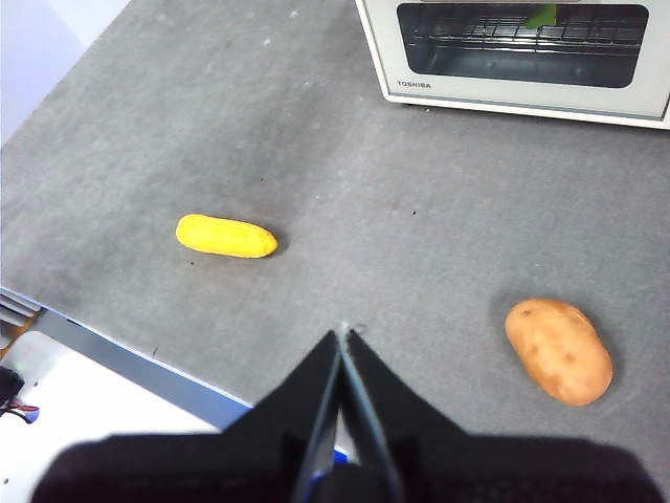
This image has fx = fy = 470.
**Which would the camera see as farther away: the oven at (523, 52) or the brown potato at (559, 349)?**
The oven is further away.

